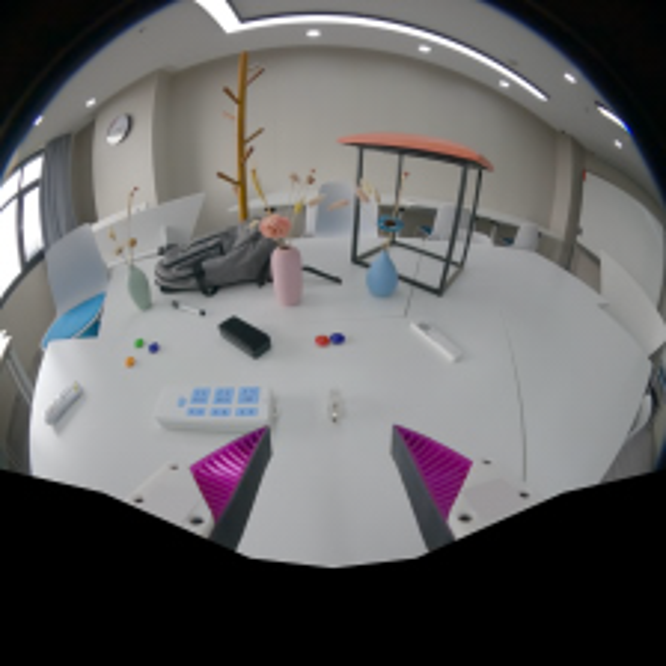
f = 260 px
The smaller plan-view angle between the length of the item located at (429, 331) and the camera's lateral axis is 65 degrees.
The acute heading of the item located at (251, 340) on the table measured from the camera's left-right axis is 33 degrees.
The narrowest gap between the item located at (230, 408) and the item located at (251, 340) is 0.10 metres.
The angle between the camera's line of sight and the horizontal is 38 degrees.
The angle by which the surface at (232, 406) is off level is 2 degrees.
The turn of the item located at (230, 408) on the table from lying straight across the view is 6 degrees.
